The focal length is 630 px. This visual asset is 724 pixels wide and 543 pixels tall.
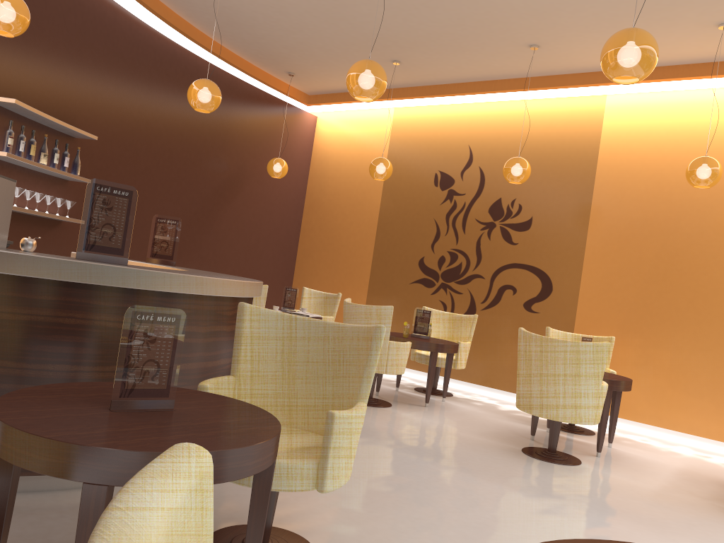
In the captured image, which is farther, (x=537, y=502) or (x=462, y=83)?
(x=462, y=83)

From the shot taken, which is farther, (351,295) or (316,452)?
(351,295)

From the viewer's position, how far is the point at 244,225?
927cm

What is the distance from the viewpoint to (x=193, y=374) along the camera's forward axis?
3.47m

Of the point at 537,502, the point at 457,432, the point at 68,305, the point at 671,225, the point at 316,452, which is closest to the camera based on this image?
the point at 316,452

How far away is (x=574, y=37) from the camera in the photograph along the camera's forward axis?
6.44 meters

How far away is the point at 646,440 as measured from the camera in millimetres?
6511

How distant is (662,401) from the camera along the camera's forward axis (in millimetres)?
6883

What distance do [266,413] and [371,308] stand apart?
12.6ft

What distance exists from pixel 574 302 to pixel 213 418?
6.29m

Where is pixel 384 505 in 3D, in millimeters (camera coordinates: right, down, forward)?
(122, 1283, 3432)

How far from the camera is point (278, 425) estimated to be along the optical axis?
2.08 m

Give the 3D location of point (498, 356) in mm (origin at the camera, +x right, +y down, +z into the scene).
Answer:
(1748, 1094, 8052)

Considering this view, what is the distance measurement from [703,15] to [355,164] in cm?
524

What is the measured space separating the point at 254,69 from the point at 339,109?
1679mm

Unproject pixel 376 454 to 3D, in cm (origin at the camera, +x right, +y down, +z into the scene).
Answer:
(10, 130, 446)

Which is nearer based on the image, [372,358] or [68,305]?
[372,358]

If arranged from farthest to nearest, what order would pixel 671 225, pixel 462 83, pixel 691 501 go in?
pixel 462 83, pixel 671 225, pixel 691 501

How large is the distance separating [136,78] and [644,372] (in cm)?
666

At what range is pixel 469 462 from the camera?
462 centimetres

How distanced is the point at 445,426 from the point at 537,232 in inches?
128

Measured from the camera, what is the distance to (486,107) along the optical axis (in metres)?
8.52

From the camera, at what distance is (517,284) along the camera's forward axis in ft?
26.2
